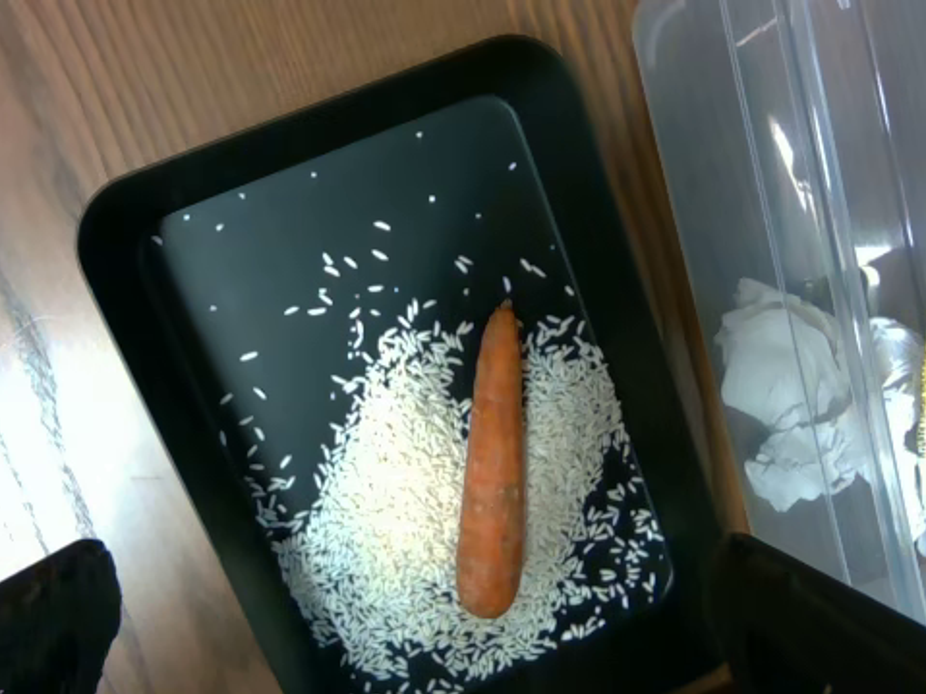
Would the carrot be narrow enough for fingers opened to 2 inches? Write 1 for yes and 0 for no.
1
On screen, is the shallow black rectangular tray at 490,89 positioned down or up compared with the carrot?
up
